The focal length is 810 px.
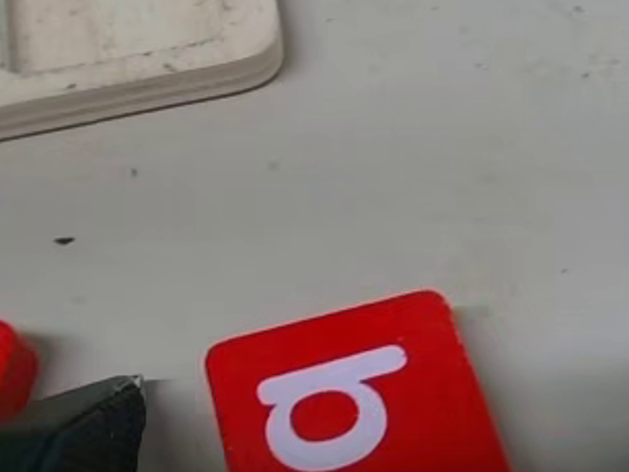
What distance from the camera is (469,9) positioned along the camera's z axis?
0.14 m

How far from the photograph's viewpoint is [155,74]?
12.4 centimetres

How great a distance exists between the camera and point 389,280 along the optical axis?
111 millimetres

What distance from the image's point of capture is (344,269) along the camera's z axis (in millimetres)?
112

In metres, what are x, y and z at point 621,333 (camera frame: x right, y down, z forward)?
(0.040, 0.013, 0.104)

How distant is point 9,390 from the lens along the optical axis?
0.320 feet

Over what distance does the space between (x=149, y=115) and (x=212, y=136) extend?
0.01m

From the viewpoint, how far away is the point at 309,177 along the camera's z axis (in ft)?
0.39

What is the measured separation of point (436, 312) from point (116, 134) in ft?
0.19

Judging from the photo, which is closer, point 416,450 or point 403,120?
point 416,450

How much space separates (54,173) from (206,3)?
38 mm

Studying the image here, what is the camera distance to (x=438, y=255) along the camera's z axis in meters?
0.11

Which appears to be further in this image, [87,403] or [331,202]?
[331,202]

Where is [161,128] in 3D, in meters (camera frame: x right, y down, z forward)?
(-0.023, -0.016, 0.125)

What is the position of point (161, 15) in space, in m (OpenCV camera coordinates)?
(-0.025, -0.035, 0.136)

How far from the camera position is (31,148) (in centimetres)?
12.4

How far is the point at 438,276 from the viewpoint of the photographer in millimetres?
110

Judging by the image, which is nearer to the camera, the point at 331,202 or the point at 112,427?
the point at 112,427

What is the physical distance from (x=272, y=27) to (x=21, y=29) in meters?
0.04
